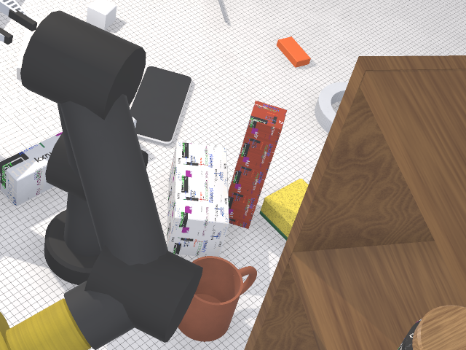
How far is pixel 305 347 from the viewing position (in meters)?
1.01

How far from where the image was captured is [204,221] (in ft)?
3.60

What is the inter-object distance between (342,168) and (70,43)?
0.27 meters

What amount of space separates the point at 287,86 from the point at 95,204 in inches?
25.87

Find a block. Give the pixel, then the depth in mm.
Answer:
(293, 52), 1458 mm

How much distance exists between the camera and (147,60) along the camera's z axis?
1392 mm

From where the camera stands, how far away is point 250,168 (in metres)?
1.12

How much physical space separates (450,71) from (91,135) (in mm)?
321

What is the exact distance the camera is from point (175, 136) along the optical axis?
129.0 cm

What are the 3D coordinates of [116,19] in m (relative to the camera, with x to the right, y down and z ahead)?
(-0.190, -0.254, 1.446)

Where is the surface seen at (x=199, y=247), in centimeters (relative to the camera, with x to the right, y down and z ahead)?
(-4.3, 9.3, 113.5)

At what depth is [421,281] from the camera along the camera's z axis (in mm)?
865

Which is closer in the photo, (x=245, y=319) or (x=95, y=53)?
(x=95, y=53)

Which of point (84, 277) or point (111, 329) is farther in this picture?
point (84, 277)

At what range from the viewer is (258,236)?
1193 mm

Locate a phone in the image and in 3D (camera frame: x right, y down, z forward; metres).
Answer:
(159,104), at (-0.109, -0.105, 1.317)

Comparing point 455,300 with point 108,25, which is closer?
point 455,300

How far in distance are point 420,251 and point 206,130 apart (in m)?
0.50

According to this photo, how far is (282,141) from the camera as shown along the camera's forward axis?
4.360 feet
